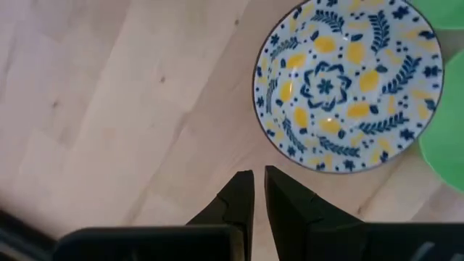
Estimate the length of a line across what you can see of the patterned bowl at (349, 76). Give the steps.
Real span ≈ 12.2 cm
Edge pixels: (253, 86), (441, 86)
Span in the image = 441 − 253 = 188 px
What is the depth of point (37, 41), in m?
0.228
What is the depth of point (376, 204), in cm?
23.5
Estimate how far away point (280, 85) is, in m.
0.198
